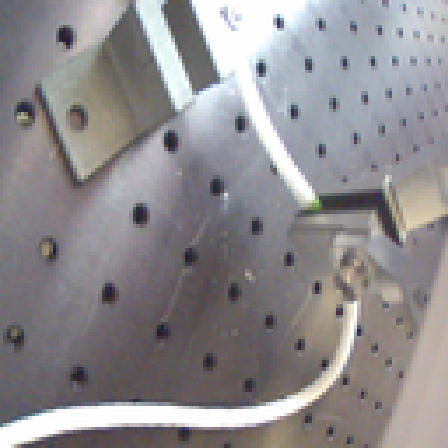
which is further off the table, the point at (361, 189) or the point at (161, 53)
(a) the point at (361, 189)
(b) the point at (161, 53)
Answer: a
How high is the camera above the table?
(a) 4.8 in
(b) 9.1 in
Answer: a
